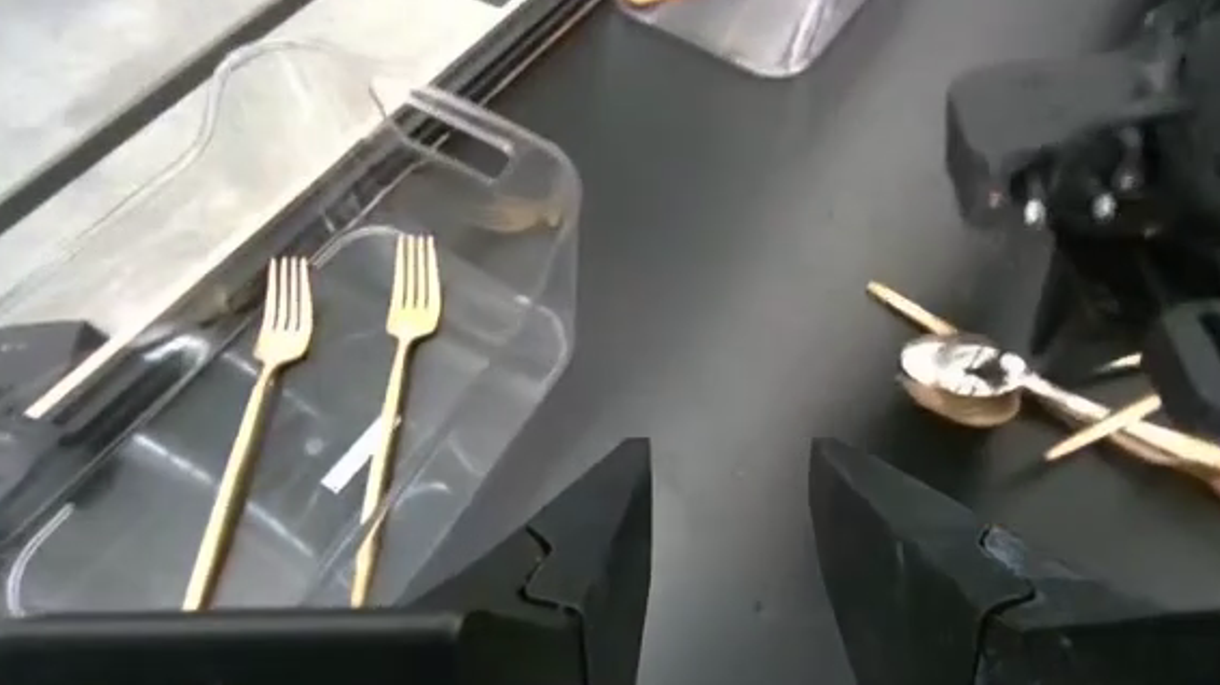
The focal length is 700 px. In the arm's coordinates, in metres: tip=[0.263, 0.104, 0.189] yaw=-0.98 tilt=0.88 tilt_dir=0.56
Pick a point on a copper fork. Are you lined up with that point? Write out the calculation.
Copper fork: pixel (285, 328)
Where the gripper would land if lowered vertically: (678, 646)
Gap right in the image ≈ -0.189 m
Gap up in the image ≈ 0.140 m
Image right, in the arm's axes = (cos(yaw), sin(yaw)) = (cos(-0.98), sin(-0.98)) = (0.557, -0.830)
Image up, in the arm's axes = (-sin(yaw), cos(yaw)) = (0.830, 0.557)
Move = gap right × image right + gap up × image up = -0.189 × (0.557, -0.830) + 0.140 × (0.830, 0.557) = (0.011, 0.235) m
Target = tip + move = (0.263, 0.104) + (0.011, 0.235) = (0.274, 0.339) m
Distance to move = √(0.011² + 0.235²) = 0.235 m
Lined up (within 0.02 m)? 0.235 ≥ 0.02, so no
